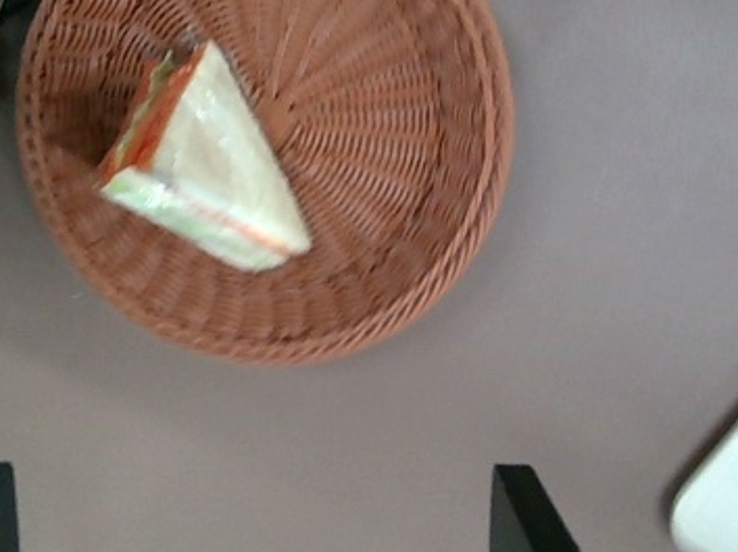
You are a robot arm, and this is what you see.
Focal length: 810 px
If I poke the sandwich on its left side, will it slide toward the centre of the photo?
yes

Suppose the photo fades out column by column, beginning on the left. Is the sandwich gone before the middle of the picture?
yes

